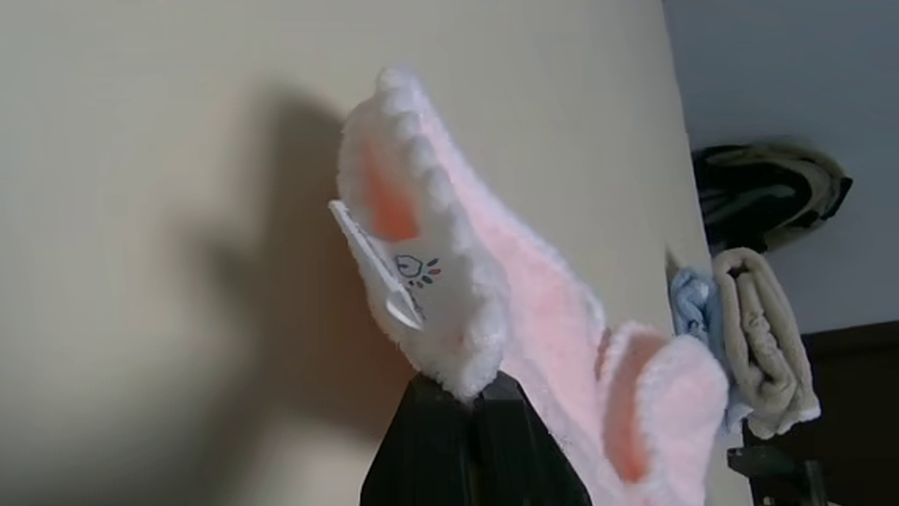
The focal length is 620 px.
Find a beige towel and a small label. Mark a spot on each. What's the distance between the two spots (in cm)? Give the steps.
Beige towel: at (768, 362), depth ~ 53.3 cm
Small label: at (400, 301), depth ~ 11.3 cm
Gap across the image ~ 32.5 cm
Depth gap = 53.3 - 11.3 = 42.0 cm
Total distance = sqrt(gap across the image**2 + depth gap**2) = sqrt(32.5**2 + 42.0**2) = 53.1 cm
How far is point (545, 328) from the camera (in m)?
0.19
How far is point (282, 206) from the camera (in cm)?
16.4
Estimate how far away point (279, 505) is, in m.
0.14
